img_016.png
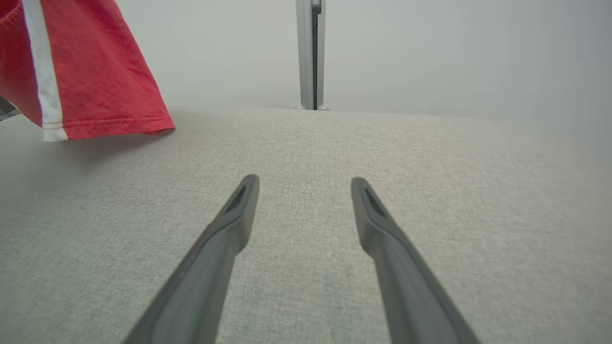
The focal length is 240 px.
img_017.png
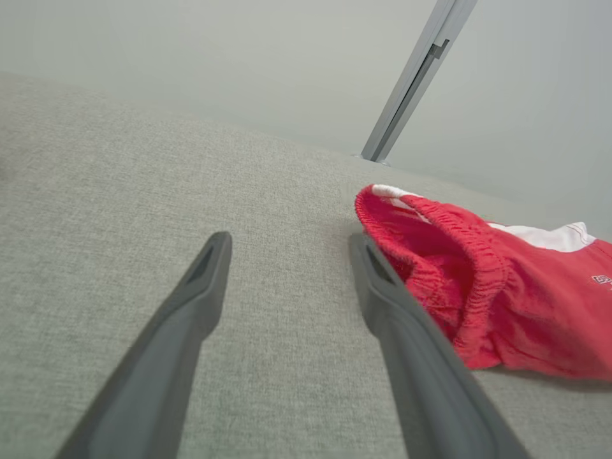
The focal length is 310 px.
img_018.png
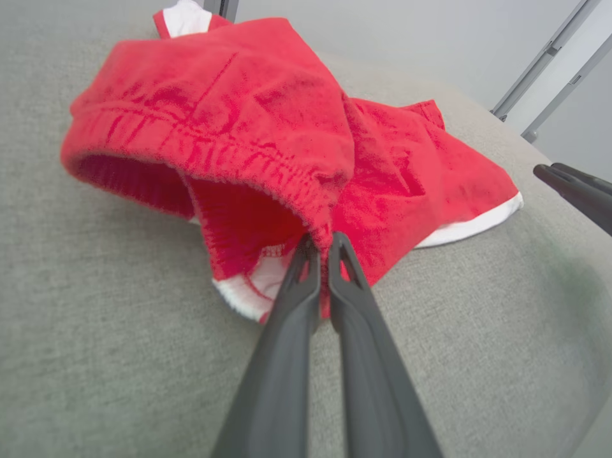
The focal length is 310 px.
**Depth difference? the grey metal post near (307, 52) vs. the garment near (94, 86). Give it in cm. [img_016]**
By about 36.1 cm.

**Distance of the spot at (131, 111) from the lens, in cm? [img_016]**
It's roughly 26.3 cm from the lens.

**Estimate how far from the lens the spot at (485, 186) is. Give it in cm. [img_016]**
Maybe 21.4 cm.

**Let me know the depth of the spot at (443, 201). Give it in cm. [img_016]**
The spot at (443, 201) sits about 19.9 cm away.

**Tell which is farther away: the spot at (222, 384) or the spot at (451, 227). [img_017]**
The more distant is the spot at (451, 227).

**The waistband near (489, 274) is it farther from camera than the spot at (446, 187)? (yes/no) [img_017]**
No.

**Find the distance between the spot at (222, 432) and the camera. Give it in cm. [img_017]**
The depth is 12.6 cm.

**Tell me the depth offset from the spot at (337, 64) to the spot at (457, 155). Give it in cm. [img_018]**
-10.7 cm, approximately.

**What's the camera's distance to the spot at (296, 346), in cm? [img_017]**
Its depth is about 16.2 cm.

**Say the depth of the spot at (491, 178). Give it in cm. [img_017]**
Somewhere near 76.3 cm.

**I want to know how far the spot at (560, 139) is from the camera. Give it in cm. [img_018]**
97.5 cm from the camera.

